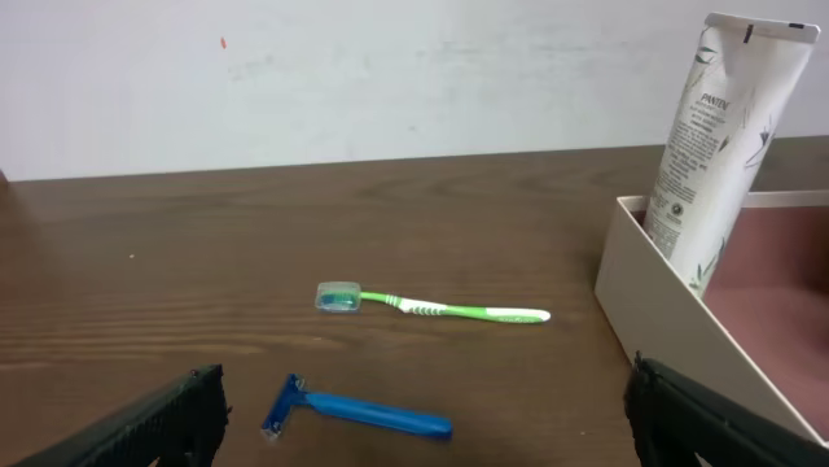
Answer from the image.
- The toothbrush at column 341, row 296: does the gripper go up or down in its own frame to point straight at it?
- To aim directly at the toothbrush at column 341, row 296, the end effector must shift, in its own frame, down.
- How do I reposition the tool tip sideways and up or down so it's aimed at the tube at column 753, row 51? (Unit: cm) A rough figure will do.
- About 17 centimetres to the right and 6 centimetres up.
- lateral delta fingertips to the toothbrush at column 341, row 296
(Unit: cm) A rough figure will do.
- Probably 6 centimetres to the left.
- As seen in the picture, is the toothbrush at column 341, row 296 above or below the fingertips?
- In the picture, the toothbrush at column 341, row 296 is above the fingertips.
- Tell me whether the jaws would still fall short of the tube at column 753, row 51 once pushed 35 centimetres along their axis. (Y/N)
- N
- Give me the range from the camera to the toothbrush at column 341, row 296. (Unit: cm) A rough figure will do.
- Estimated at 35 centimetres.
